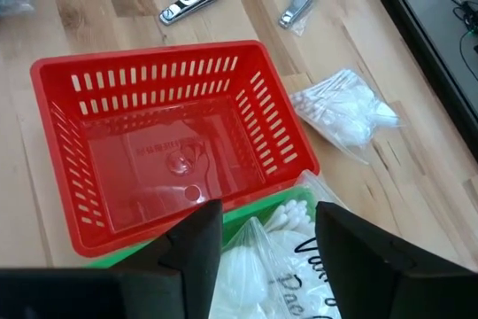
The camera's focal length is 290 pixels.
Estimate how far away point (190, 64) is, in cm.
20.8
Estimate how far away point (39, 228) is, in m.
0.181
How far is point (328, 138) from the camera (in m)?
0.261
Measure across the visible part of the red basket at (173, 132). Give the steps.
Actual span ≈ 15.0 cm
Opposite edges: (53, 161), (289, 103)
Apparent span = sqrt((289 - 53)^2 + (161 - 103)^2) = 243 px
